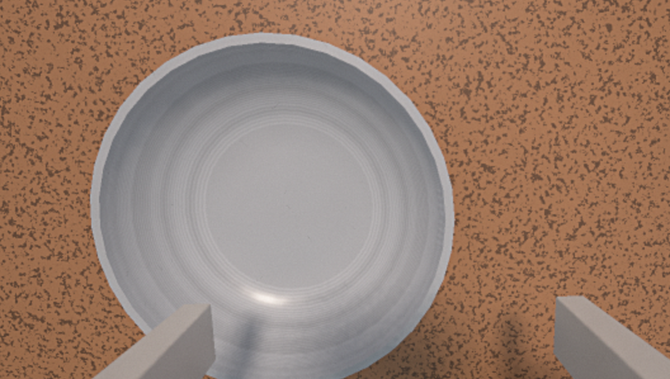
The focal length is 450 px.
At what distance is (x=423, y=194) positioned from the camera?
16.1 cm

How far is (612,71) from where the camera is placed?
0.17 m

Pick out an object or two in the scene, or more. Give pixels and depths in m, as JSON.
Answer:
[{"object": "bowl", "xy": [274, 207], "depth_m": 0.182}]

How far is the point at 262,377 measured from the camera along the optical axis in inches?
6.41

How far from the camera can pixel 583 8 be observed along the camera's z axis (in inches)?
6.50

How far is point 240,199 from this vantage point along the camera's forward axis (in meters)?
0.18

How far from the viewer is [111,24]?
18.3 centimetres

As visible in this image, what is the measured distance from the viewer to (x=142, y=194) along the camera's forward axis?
17.2 cm
